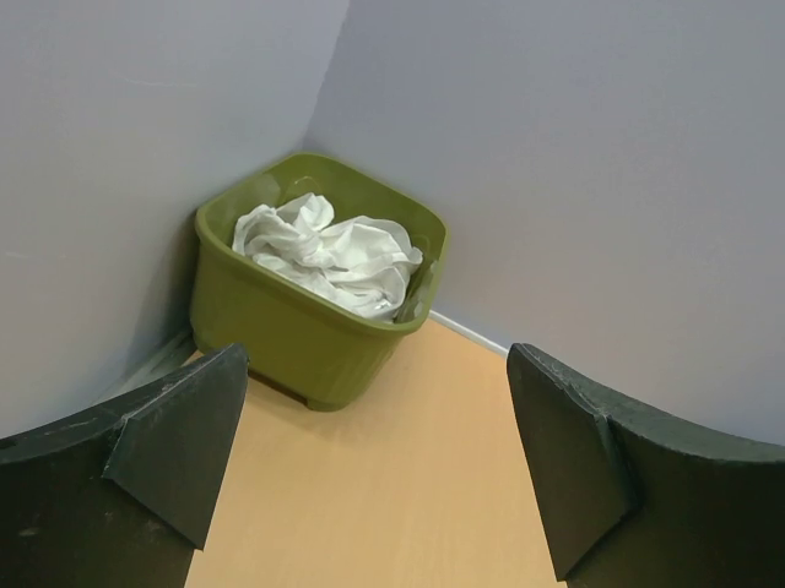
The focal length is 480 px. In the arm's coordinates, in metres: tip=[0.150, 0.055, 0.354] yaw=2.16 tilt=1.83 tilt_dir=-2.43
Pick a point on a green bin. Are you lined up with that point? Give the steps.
Green bin: pixel (271, 328)
Spot straight below the gripper: below the picture
Error right in the picture ≈ -0.028 m
Error up in the picture ≈ 0.297 m
Picture right, in the arm's axes = (cos(yaw), sin(yaw)) = (cos(2.16), sin(2.16)) = (-0.556, 0.831)
Picture up, in the arm's axes = (-sin(yaw), cos(yaw)) = (-0.831, -0.556)
Move = error right × picture right + error up × picture up = -0.028 × (-0.556, 0.831) + 0.297 × (-0.831, -0.556) = (-0.231, -0.188) m
Target = tip + move = (0.150, 0.055) + (-0.231, -0.188) = (-0.081, -0.133) m
Length of the move = √((-0.231)² + (-0.188)²) = 0.298 m
Lined up (within 0.02 m)? 0.298 ≥ 0.02, so no
